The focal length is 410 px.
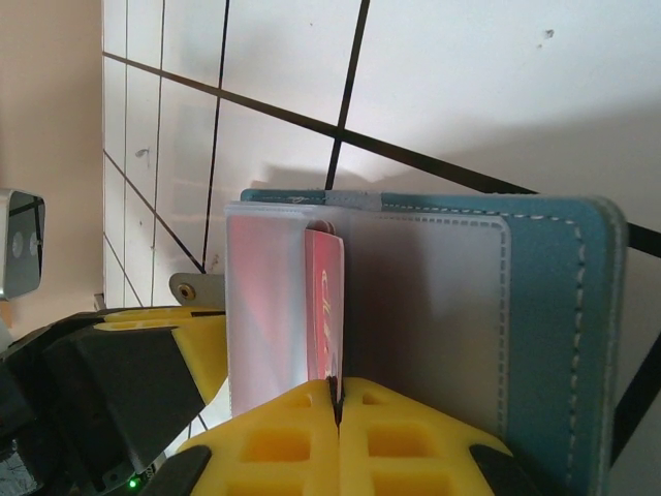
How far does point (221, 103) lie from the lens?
0.202 meters

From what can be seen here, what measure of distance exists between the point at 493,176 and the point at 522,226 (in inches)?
0.76

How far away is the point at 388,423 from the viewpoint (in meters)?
0.070

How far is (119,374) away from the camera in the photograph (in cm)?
15.7

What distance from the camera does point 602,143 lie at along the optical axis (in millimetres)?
75

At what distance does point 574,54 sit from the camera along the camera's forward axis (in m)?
0.077

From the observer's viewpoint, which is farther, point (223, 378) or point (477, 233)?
point (223, 378)

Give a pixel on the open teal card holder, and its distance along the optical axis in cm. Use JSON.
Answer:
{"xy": [553, 310], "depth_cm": 7.3}

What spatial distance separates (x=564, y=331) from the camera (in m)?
0.072

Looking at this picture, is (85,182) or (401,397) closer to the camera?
(401,397)

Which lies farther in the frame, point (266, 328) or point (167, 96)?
point (167, 96)

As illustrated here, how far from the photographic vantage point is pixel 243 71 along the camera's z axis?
0.182 metres

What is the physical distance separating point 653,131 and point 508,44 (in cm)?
3.4

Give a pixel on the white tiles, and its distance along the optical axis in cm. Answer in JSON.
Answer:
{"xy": [465, 93], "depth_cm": 9.6}

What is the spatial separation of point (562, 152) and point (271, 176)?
11.5 cm

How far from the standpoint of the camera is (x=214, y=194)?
0.218 m

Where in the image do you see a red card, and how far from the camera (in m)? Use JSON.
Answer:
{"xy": [324, 299], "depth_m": 0.106}

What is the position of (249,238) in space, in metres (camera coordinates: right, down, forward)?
(-0.028, -0.005, 0.143)

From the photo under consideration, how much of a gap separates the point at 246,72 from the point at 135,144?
0.205 metres

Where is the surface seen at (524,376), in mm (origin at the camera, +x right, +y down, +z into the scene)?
(37, 24, 77)
